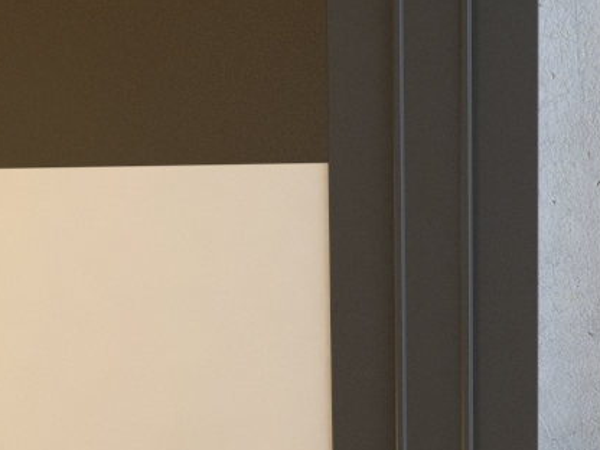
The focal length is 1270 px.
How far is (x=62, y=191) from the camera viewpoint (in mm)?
1569

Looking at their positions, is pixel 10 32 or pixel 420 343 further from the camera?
pixel 10 32

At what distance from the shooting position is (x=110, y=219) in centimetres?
156

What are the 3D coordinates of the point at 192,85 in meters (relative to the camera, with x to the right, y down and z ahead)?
(-0.13, -0.16, 1.55)

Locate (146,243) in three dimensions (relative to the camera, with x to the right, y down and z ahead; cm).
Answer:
(-18, 2, 155)

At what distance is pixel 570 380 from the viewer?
160 centimetres

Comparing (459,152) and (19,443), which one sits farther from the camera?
(19,443)

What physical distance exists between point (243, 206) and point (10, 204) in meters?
0.28

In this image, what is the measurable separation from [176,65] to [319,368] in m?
0.40

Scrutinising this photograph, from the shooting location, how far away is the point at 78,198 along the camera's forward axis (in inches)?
61.6

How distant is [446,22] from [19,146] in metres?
0.53

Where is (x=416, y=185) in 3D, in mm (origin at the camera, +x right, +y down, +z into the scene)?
(135, -45, 1484)

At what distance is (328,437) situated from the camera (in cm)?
151

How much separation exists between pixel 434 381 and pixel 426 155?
0.26 meters

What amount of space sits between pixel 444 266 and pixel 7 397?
0.56 meters

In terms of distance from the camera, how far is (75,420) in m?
1.56

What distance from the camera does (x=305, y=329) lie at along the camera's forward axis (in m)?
1.52

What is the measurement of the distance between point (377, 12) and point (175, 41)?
0.24 metres

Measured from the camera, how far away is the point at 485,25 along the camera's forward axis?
1.49 meters

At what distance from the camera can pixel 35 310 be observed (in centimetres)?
157
